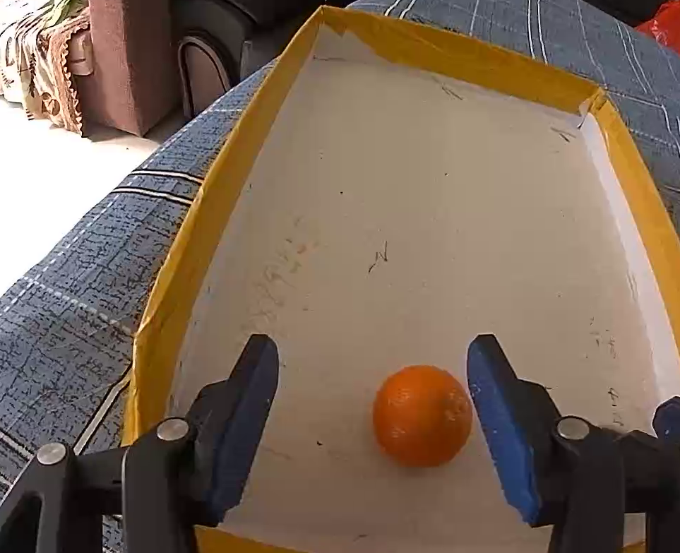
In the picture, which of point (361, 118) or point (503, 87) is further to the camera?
point (503, 87)

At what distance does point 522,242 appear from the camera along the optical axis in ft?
0.72

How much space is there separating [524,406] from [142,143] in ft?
5.02

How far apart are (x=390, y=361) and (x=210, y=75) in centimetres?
128.7

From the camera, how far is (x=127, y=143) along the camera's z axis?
52.55 inches

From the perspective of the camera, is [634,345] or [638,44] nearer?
[634,345]

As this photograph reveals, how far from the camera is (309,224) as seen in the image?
0.20 meters

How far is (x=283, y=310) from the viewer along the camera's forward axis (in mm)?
178

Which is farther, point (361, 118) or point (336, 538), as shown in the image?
point (361, 118)

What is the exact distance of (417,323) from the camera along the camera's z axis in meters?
0.18

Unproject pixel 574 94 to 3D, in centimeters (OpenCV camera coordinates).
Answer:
(18.1, -13.8, 27.9)

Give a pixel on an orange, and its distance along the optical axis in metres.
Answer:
(422, 416), 0.133 metres

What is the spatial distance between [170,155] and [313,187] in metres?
0.09

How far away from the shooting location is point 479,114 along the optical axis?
10.96 inches

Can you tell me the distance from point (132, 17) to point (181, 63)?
247 mm

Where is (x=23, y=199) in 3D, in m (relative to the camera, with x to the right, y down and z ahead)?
(-1.073, -0.222, 1.162)

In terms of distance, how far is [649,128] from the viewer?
12.62 inches

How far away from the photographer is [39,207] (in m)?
1.15
